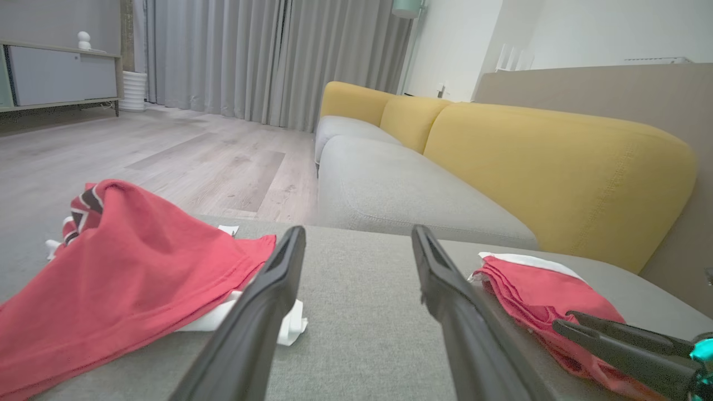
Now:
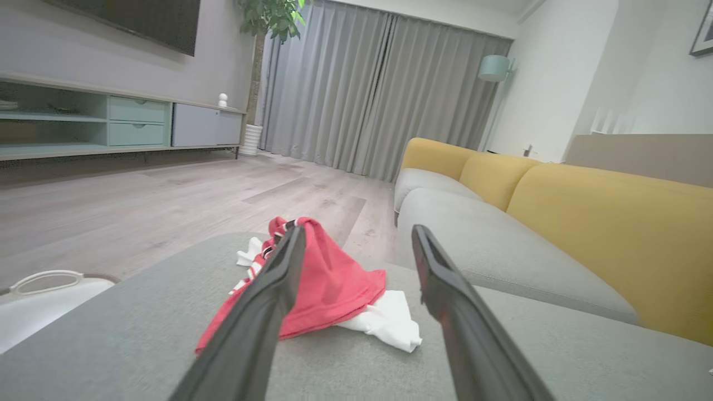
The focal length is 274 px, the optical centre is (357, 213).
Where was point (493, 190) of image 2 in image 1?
[410, 133]
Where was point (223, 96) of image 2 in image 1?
[83, 35]
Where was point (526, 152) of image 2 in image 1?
[439, 94]
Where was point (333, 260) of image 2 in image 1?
[175, 238]
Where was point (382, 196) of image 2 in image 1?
[304, 149]
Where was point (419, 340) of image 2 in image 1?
[302, 324]
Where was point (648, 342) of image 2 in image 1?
hidden
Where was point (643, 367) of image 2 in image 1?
hidden
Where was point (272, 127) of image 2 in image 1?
[161, 74]
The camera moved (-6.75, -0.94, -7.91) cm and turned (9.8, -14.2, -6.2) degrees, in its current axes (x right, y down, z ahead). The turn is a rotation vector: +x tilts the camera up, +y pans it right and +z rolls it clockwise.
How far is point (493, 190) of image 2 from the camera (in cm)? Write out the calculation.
In image 1: (410, 133)
Lens distortion: small
Without the rotation = (410, 133) rotated by (-9.8, 14.2, 6.2) degrees = (489, 188)
Disparity in x = 489 - 493 = -4 px, too small to triangulate
Depth ~ 186.3 cm
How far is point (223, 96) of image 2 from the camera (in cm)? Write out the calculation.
In image 1: (83, 35)
Lens distortion: too large to triangulate
Depth ~ 272.4 cm
